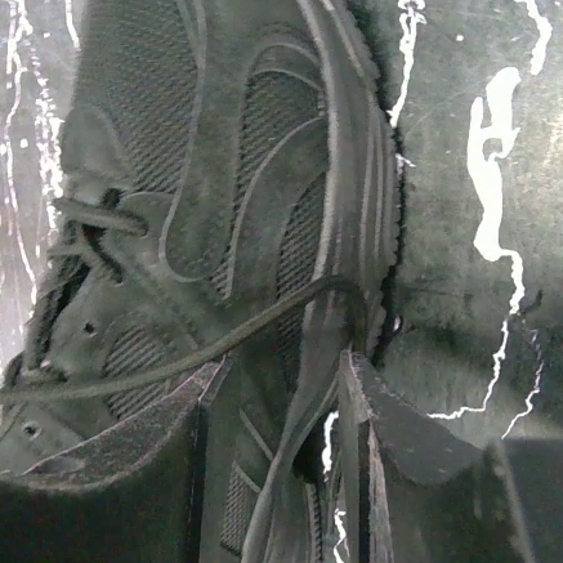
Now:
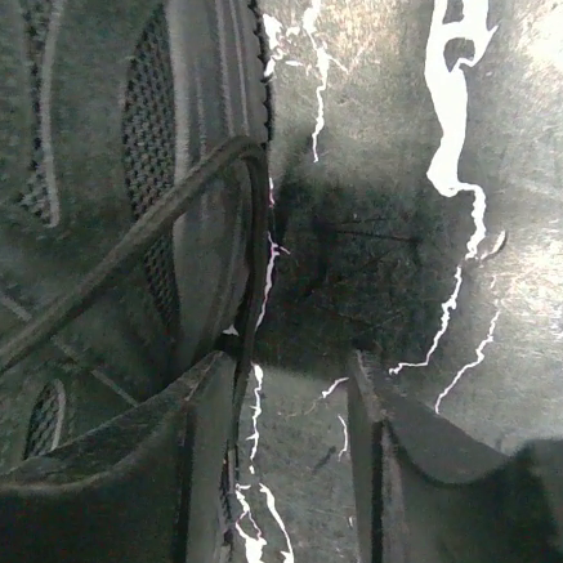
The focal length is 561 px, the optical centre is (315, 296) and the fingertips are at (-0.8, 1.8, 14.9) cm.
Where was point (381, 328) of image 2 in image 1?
[446, 373]
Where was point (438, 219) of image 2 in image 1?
[485, 280]
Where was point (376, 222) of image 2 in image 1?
[438, 281]
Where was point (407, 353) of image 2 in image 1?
[467, 398]
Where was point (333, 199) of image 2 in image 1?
[406, 263]
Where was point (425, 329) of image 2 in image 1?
[481, 376]
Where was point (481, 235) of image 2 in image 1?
[521, 293]
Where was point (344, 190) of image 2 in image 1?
[414, 255]
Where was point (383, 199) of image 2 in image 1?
[443, 262]
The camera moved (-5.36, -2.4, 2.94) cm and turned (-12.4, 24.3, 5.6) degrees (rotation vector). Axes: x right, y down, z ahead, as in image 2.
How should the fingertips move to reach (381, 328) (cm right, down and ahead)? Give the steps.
Match in image 1: (446, 373)
Lens distortion: small
Without the rotation = (446, 373) rotated by (12.4, -24.3, -5.6) degrees = (205, 248)
Shift in x = 205 − 381 = -176 px
Pixels from centre = 205 − 315 = -110 px
Depth = (focal length × move right − pixels from centre × move ahead) / shift = (561 × (-5.36) − (-110) × 2.94) / (-176) = (-3006.96 − (-323.4)) / (-176) = -2683.56 / (-176) = 15.2 cm
Right of the camera = (x − centre x) × depth / focal length = (381 − 315) × 15.2 / 561 = 1.8 cm
Down from the camera = (y − centre y) × depth / focal length = (328 − 296) × 15.2 / 561 = 0.9 cm
Offset = (right, down, depth) − fingertips = (1.8, 0.9, 15.2) − (-0.8, 1.8, 14.9) = (2.6, -0.9, 0.3) cm
Between the fingers? maybe
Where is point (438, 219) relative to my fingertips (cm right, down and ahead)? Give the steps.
Match in image 1: (485, 280)
Lens distortion: small
Without the rotation = (485, 280) rotated by (12.4, -24.3, -5.6) degrees = (234, 152)
Shift in x = 234 − 438 = -204 px
Pixels from centre = 234 − 315 = -81 px
Depth = (focal length × move right − pixels from centre × move ahead) / shift = (561 × (-5.36) − (-81) × 2.94) / (-204) = (-3006.96 − (-238.14)) / (-204) = -2768.82 / (-204) = 13.6 cm
Right of the camera = (x − centre x) × depth / focal length = (438 − 315) × 13.6 / 561 = 3.0 cm
Down from the camera = (y − centre y) × depth / focal length = (219 − 296) × 13.6 / 561 = -1.9 cm
Offset = (right, down, depth) − fingertips = (3.0, -1.9, 13.6) − (-0.8, 1.8, 14.9) = (3.8, -3.7, -1.3) cm
Between the fingers? no
